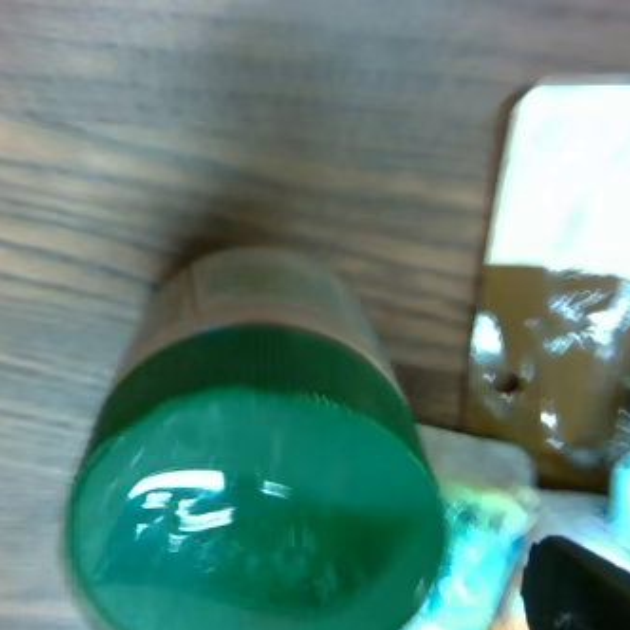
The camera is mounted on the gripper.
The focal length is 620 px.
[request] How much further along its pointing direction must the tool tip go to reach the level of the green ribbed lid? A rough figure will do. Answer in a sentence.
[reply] It's 8 millimetres.
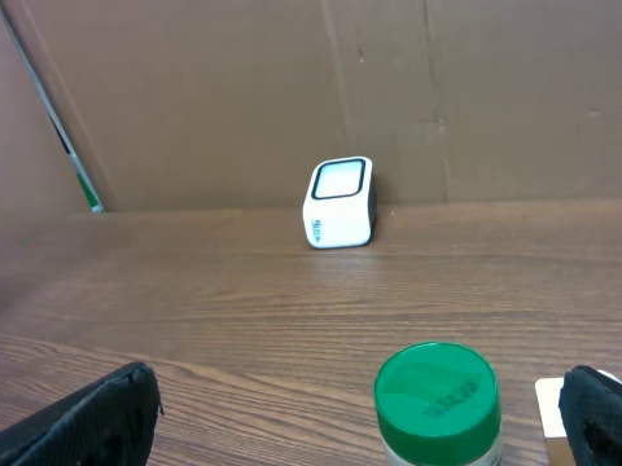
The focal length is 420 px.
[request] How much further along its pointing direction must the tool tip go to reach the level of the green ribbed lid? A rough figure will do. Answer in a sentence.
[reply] It's 94 millimetres.
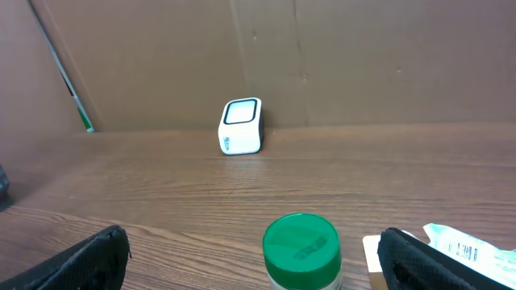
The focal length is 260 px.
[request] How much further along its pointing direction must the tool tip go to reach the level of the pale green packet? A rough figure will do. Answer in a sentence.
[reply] It's 79 millimetres.
